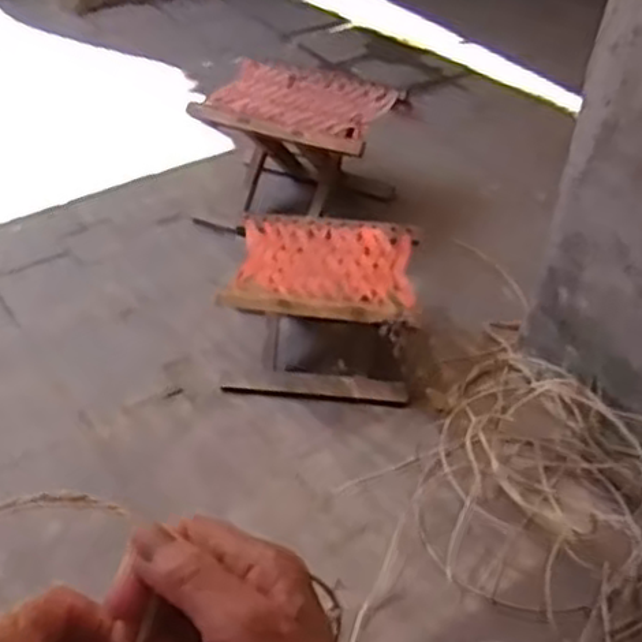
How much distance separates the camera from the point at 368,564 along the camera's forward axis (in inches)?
45.62

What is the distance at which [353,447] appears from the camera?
133.5 cm

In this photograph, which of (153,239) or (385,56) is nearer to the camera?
(153,239)

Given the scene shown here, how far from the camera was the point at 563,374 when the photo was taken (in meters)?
1.381

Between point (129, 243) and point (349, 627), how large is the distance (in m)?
0.877

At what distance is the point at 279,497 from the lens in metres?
1.215

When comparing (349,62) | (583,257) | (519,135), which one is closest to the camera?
(583,257)

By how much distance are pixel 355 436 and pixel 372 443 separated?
2.7cm

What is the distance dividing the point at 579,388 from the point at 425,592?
1.249 ft

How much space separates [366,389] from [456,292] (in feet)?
1.181

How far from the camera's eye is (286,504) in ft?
3.954

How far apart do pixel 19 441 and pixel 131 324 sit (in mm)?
291

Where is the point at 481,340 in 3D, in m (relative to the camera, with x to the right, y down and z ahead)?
(0.267, 0.034, 1.520)

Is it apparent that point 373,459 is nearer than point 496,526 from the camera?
No

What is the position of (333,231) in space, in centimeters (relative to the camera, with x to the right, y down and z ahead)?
(2.0, -13.9, 142.5)

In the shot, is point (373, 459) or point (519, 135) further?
point (519, 135)

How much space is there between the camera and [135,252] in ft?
5.419

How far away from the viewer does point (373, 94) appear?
1737mm

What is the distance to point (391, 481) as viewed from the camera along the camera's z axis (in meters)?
1.285

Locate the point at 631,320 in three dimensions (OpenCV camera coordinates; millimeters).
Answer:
(428, 0, 1269)

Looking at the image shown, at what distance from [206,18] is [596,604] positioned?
206.1 centimetres

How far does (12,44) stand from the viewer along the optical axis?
7.935 feet

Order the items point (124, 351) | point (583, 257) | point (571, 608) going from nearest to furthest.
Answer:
point (571, 608) → point (583, 257) → point (124, 351)
